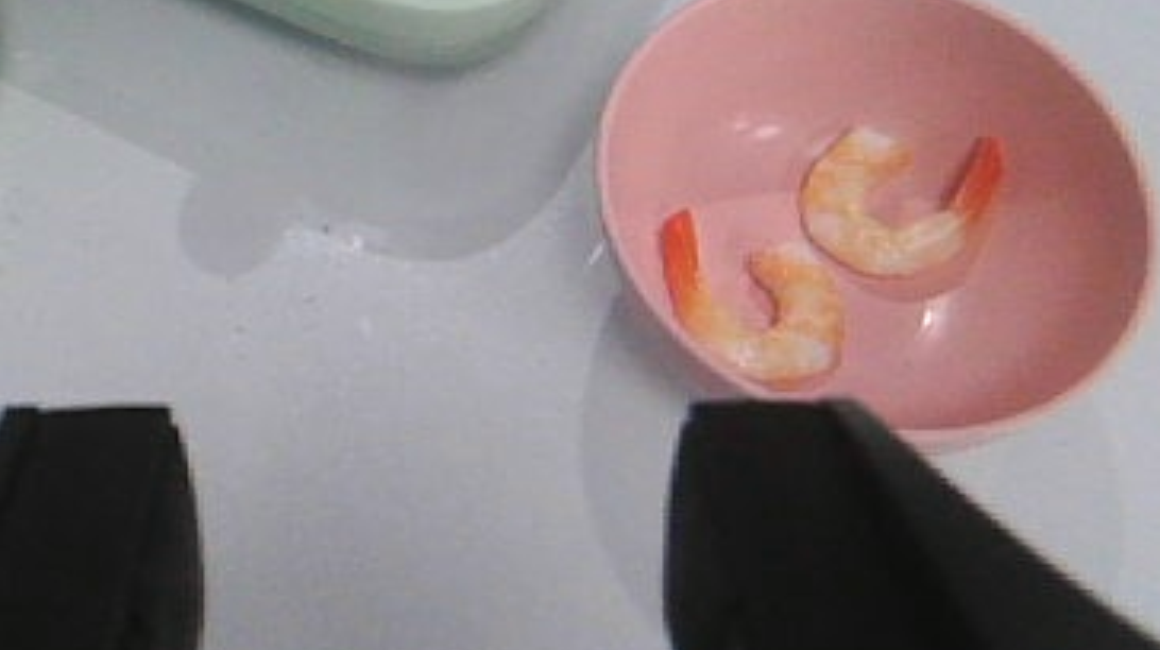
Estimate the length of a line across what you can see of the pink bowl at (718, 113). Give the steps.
Physical size ≈ 13.1 cm
Opposite edges: (605, 119), (1145, 280)
Size in the image = √((1145 − 605)² + (280 − 119)²) = 563 px
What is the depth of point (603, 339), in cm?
42.7
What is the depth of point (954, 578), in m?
0.085
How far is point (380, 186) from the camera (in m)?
0.452
